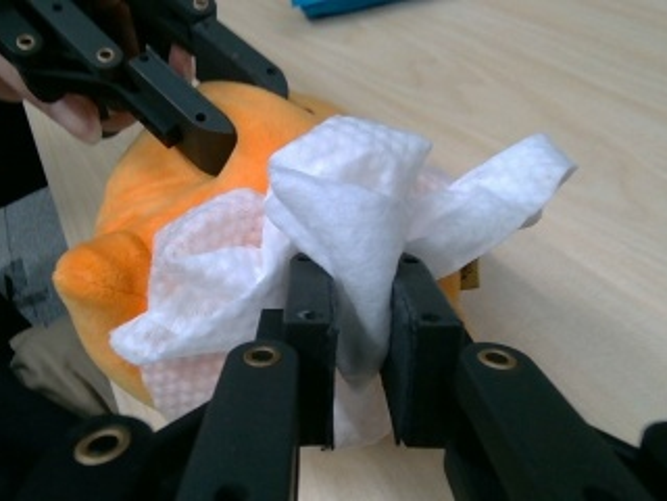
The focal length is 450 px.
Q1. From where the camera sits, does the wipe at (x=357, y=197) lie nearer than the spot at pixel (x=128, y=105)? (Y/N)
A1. Y.

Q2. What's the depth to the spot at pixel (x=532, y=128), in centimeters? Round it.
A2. About 24 centimeters.

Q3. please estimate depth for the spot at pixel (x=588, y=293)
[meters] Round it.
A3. About 0.18 meters.

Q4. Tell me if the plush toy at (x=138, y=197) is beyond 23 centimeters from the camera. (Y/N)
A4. N.

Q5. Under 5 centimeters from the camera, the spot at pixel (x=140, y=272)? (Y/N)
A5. N.

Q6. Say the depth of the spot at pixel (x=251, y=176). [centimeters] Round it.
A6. About 11 centimeters.

